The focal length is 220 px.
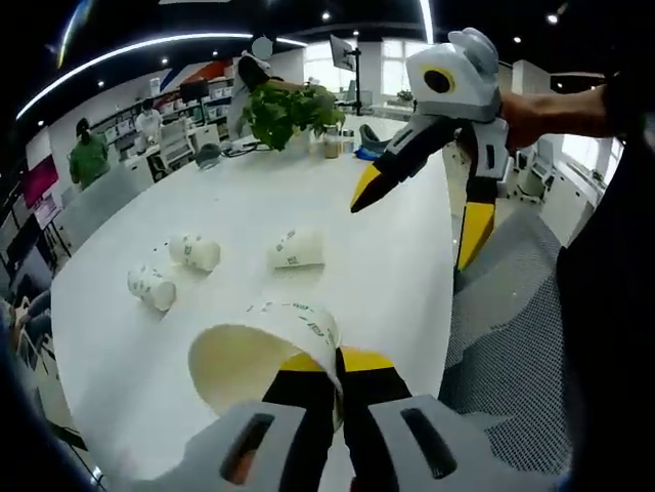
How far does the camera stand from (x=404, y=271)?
348mm

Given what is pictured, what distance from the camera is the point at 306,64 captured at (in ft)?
14.05

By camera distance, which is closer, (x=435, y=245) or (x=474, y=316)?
(x=474, y=316)

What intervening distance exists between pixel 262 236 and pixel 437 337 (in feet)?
1.19

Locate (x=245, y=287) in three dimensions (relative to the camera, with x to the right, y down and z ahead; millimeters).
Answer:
(-141, 67, 325)

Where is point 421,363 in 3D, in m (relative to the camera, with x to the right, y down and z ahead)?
(0.113, 0.149, 0.231)

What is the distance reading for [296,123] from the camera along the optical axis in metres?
0.66

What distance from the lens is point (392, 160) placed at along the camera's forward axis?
194 mm

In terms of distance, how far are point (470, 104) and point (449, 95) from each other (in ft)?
0.06

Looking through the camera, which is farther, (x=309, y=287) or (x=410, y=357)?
(x=309, y=287)

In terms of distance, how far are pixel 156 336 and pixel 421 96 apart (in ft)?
1.55

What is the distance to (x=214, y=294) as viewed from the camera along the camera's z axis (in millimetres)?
313

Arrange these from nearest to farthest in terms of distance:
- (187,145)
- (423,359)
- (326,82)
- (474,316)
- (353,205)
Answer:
(353,205) → (423,359) → (474,316) → (187,145) → (326,82)

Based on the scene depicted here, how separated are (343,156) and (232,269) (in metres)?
0.61

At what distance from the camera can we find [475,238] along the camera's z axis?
11.5 cm

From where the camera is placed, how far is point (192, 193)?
2.003 feet

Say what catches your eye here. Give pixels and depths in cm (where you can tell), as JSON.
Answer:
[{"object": "grey mesh chair", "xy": [512, 349]}, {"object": "white table", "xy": [151, 287], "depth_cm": 24.9}, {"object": "potted plant", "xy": [292, 113], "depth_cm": 61.9}]

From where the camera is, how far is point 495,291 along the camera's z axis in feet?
0.85
